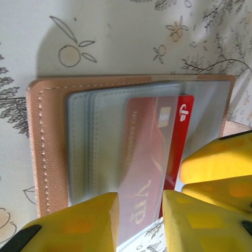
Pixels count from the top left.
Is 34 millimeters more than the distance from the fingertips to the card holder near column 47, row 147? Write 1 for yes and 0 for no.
0
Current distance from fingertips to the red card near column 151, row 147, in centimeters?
2.8 centimeters.
